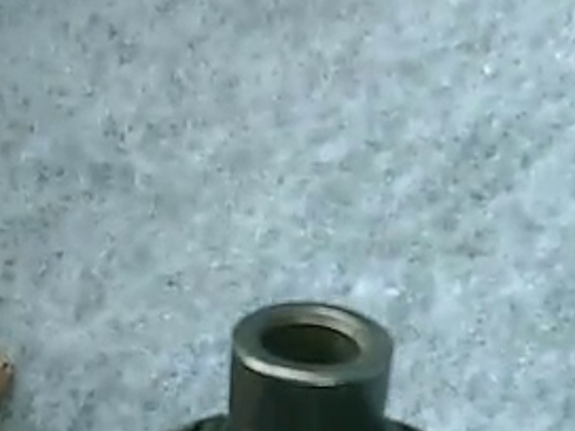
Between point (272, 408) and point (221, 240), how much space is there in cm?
9.3

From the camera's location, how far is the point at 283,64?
19.4cm

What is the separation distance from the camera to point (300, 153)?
0.619ft

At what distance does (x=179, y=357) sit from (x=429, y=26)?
81mm

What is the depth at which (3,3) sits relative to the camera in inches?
9.00

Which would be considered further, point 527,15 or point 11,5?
point 11,5

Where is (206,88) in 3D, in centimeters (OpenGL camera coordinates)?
(-1.7, 2.6, -20.1)

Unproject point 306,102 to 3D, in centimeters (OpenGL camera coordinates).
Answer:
(0.4, 2.2, -19.0)

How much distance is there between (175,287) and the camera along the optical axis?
0.639 feet

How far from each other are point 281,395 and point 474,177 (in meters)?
0.08

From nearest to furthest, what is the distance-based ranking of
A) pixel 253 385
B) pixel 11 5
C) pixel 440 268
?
1. pixel 253 385
2. pixel 440 268
3. pixel 11 5

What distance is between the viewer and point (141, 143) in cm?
20.5

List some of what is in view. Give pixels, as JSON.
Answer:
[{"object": "sleeve", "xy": [310, 366]}]

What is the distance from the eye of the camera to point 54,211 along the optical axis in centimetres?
21.1

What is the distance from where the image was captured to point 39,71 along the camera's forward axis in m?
0.22

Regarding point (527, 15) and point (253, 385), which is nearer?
point (253, 385)

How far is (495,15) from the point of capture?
177mm

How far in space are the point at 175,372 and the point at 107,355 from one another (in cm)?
1.7
